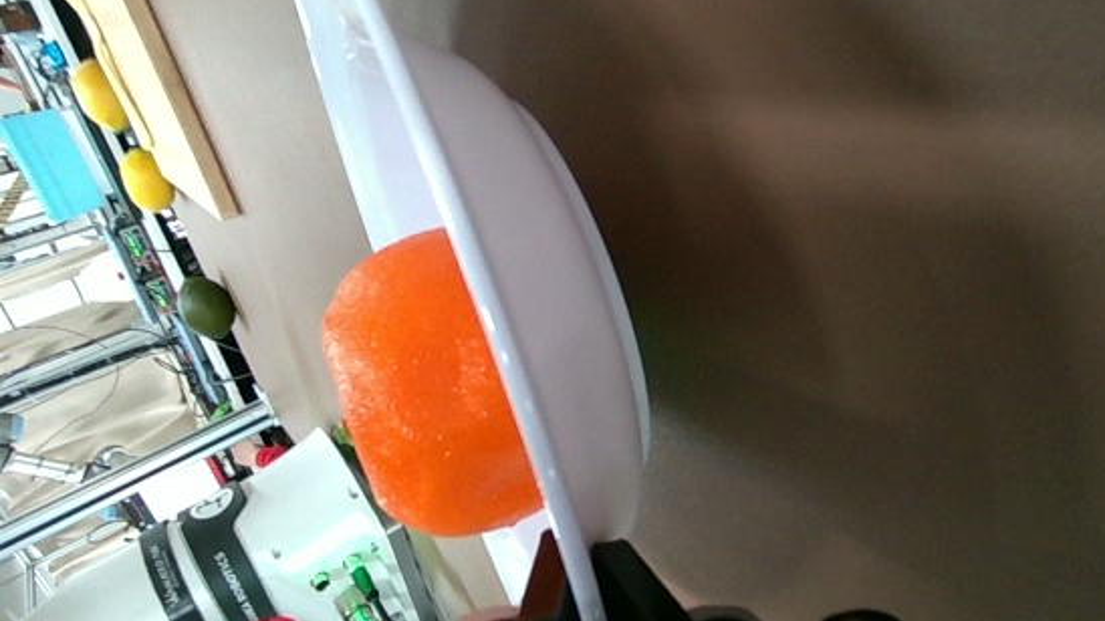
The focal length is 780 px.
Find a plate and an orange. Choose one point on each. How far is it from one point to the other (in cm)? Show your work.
Plate: pixel (440, 150), depth ≈ 11.4 cm
Orange: pixel (410, 361), depth ≈ 16.6 cm
Gap in the image plane ≈ 4.1 cm
Depth gap = 16.6 − 11.4 = 5.2 cm
Total distance = √(gap in the image plane² + depth gap²) = √(4.1² + 5.2²) = 6.6 cm
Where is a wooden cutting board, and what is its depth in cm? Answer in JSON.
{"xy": [168, 126], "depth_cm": 69.2}
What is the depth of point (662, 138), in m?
0.170
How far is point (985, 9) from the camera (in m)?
0.105
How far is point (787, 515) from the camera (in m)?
0.193
